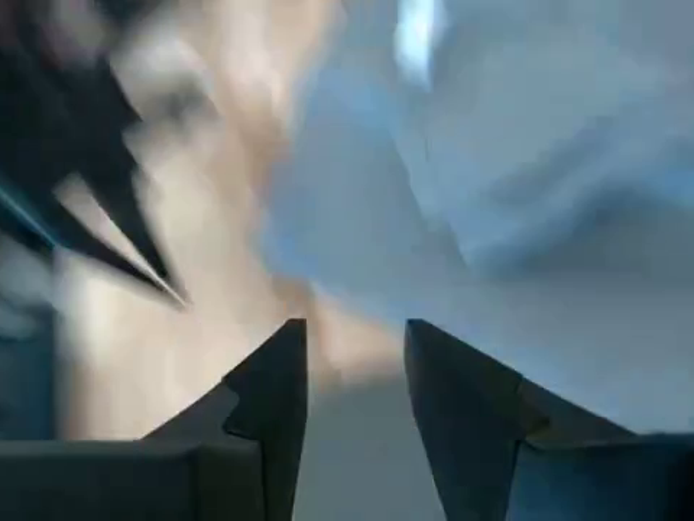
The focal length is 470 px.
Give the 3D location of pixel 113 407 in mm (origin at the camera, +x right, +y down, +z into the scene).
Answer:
(-179, 112, 344)

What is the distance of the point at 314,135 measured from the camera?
0.272 meters

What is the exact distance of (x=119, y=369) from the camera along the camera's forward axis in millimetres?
347

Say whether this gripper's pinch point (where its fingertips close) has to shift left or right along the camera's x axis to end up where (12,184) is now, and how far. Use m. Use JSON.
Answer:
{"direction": "left", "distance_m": 0.159}

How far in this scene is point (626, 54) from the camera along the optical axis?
190 mm

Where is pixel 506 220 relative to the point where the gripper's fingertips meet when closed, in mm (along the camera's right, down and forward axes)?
(66, -35, 96)

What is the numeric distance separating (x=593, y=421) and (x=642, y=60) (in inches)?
6.94

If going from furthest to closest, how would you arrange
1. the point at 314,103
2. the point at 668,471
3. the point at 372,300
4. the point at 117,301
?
the point at 117,301 → the point at 314,103 → the point at 372,300 → the point at 668,471

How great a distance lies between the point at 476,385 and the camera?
0.242ft

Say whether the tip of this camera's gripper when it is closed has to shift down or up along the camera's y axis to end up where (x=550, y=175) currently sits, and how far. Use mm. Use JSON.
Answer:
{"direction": "up", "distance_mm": 53}

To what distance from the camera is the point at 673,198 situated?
0.175 meters

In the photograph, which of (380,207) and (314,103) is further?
(314,103)

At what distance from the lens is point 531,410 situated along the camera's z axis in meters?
0.067

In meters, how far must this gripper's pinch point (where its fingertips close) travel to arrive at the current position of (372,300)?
0.126

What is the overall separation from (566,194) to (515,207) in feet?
0.065

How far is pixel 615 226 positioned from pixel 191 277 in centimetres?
24.6

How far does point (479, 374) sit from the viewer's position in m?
0.078

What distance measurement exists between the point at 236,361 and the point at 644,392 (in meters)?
0.203

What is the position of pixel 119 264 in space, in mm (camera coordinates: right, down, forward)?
(-128, 2, 253)

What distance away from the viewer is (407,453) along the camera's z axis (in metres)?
0.212

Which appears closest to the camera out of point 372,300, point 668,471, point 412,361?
point 668,471

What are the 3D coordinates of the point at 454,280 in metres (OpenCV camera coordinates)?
(0.048, 0.009, 0.214)

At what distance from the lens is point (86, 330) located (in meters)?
0.381

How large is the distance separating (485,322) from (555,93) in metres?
0.100

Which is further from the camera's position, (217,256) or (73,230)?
(217,256)

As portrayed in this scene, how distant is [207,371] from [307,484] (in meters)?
0.098

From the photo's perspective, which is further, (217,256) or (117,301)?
(117,301)
